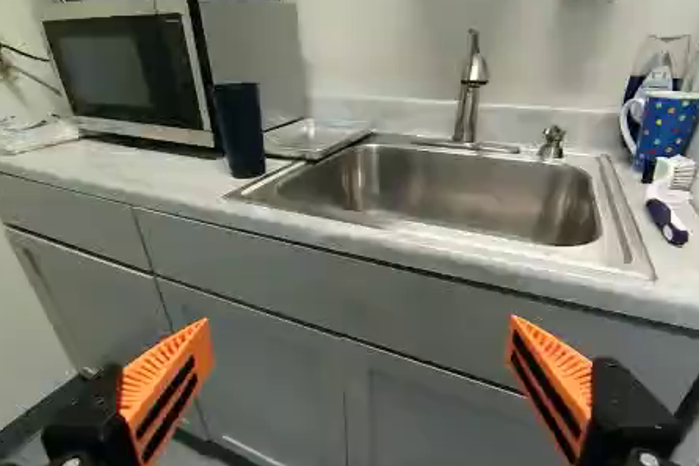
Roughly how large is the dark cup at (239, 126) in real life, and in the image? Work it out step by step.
Physical span ≈ 16.0 cm
Edge pixels: (235, 83), (244, 176)
Span in pixels = √((244 - 235)² + (176 - 83)²) = 93 px
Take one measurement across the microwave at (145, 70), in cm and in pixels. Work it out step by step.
Physical span ≈ 57.7 cm
Edge pixels: (57, 70), (303, 70)
Span in pixels = 303 - 57 = 246 px
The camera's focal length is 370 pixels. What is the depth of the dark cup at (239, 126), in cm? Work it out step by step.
Depth = focal length × physical span / span in pixels = 370 × 16.0 / 93 = 63.7 cm
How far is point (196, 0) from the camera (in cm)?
65.1
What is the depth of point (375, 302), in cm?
52.5
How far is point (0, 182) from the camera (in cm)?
84.2
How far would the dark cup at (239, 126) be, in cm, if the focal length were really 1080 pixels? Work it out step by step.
Depth = focal length × physical span / span in pixels = 1080 × 16.0 / 93 = 185.8 cm
